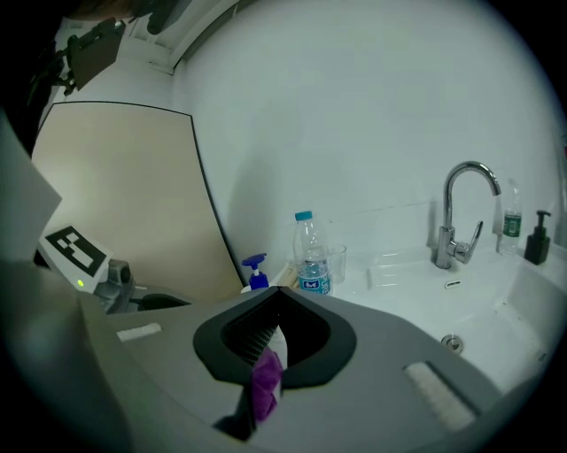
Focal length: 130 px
### What's the z-distance of the surface at 320,113 from the camera? No need to be exact. Don't use digits.
Three hundred fifty millimetres.

### What's the spatial distance between the surface at 320,157 and the surface at 319,216? No need to be exact. Don't use digits.
One hundred ninety millimetres.

### what is distance of the surface at 319,216 to the camera
No need to be exact. Don't use digits.
Four hundred twenty-nine millimetres.

### Tell me the distance from the camera to the surface at 218,275. No need to be exact. Don't use digits.
Five hundred ninety-seven millimetres.

### How long would a straight line from the surface at 223,195 to the surface at 329,249 be? No need to be exact. Don't use digits.
Five hundred thirty-seven millimetres.

### Could you tell me how far apart the surface at 218,275 and the surface at 169,214 really are? No need to be exact. Don't use digits.
Three hundred seventy millimetres.

### What is the depth value of the surface at 320,157? No need to be exact. Don't use digits.
Three hundred eighty-seven millimetres.

